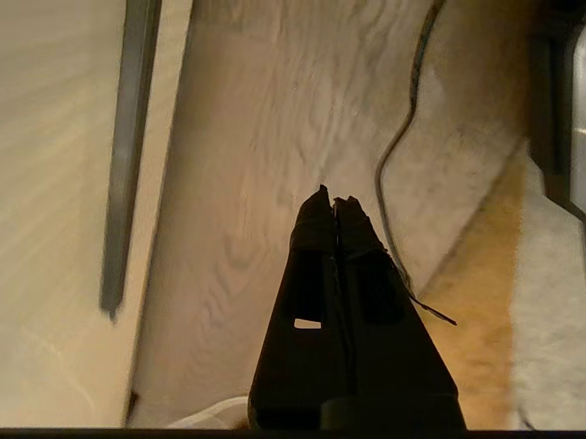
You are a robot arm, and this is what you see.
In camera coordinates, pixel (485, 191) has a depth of 58 centimetres.
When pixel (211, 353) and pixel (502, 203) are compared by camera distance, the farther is pixel (211, 353).
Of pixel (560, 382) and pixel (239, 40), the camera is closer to pixel (239, 40).
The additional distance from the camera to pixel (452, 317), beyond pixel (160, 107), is 30 centimetres.
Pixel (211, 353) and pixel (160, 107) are 57 centimetres apart.
